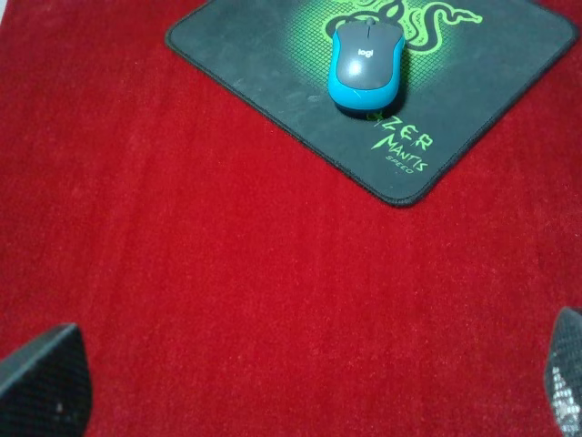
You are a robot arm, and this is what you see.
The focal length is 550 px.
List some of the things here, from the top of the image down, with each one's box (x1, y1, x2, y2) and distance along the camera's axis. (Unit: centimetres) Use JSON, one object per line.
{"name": "black mouse pad", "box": [166, 0, 577, 206], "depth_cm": 46.1}
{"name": "blue computer mouse", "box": [328, 18, 405, 111], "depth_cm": 41.6}

